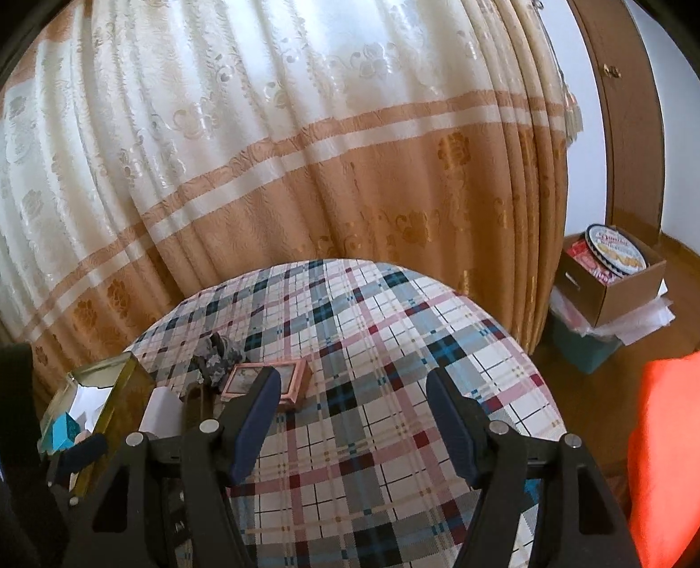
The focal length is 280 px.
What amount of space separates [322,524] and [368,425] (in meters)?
0.071

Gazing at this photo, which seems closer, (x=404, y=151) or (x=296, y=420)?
(x=296, y=420)

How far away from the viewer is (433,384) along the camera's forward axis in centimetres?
10.2

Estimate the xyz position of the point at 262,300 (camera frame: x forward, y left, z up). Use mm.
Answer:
(337, 112, -20)

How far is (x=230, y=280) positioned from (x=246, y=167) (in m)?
0.183

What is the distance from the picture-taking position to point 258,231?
17.15 inches

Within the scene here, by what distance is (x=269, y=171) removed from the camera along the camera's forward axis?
0.368 meters

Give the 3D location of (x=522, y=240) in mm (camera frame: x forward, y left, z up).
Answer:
(512, -377, 100)

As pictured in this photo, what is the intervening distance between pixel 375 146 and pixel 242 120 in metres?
0.246

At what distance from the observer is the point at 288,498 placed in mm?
126

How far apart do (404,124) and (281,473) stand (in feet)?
1.714

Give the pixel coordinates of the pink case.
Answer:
[286,378]

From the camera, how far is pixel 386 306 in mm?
248

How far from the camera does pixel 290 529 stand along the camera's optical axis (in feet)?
0.349

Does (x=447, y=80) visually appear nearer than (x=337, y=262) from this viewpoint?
No

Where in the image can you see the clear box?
(116,391)

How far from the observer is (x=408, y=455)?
130mm

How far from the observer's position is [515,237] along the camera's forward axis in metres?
0.515

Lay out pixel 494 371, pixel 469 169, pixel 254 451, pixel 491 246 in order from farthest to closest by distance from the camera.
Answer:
pixel 491 246 → pixel 469 169 → pixel 494 371 → pixel 254 451

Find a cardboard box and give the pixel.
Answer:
(618,286)
